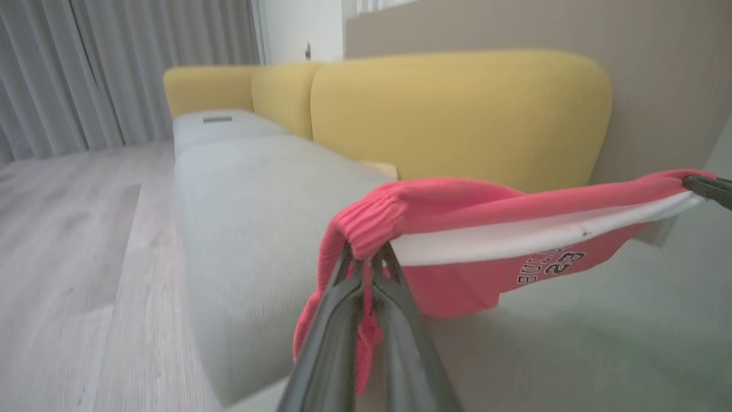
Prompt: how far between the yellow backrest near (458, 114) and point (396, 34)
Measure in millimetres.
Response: 786 millimetres

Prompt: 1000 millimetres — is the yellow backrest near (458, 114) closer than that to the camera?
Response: Yep

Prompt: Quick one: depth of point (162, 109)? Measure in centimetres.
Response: 279.2 centimetres

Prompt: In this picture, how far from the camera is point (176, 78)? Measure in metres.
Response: 2.096 metres

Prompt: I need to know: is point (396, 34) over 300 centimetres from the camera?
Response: Nope

